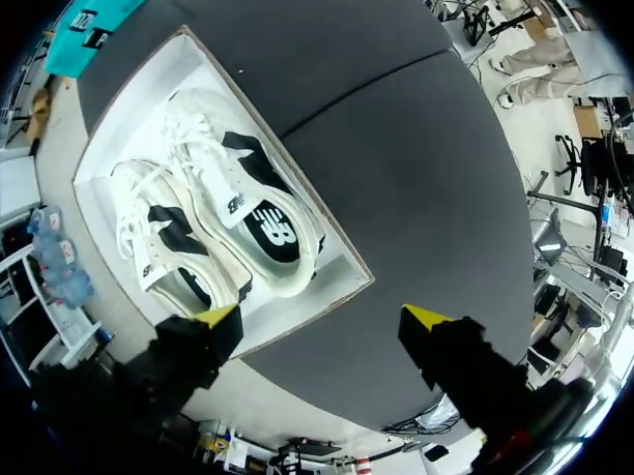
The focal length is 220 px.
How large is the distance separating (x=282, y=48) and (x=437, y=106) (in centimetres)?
25.3

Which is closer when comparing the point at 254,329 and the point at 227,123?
the point at 227,123

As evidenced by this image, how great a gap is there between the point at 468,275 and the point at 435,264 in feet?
0.328

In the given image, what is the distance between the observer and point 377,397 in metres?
0.449

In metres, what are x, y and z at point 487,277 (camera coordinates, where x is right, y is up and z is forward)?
(0.365, -0.090, 0.358)

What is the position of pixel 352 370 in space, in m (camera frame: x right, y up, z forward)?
(0.076, -0.288, 0.403)

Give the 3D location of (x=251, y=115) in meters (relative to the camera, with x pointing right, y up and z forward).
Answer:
(-0.058, 0.108, 0.165)

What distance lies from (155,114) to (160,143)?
54 mm

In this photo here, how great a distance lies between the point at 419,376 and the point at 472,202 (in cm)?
43.9

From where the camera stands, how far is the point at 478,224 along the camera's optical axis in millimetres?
320

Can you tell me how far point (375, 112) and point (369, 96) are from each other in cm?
2.5

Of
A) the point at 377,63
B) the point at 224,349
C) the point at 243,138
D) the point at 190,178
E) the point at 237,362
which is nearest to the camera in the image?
the point at 224,349

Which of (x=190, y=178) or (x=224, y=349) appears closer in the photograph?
(x=224, y=349)

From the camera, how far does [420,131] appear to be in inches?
10.69

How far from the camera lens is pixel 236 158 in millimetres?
194

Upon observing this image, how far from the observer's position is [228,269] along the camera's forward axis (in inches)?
11.13

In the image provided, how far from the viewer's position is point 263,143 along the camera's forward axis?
198 mm

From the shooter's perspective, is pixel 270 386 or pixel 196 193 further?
pixel 270 386

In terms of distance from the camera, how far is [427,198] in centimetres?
30.2

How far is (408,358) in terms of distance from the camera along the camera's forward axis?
1.332ft

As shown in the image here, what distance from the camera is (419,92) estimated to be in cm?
25.2

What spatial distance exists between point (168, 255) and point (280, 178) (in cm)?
15.6

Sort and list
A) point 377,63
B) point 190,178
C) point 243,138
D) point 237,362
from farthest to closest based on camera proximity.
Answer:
point 237,362, point 377,63, point 243,138, point 190,178
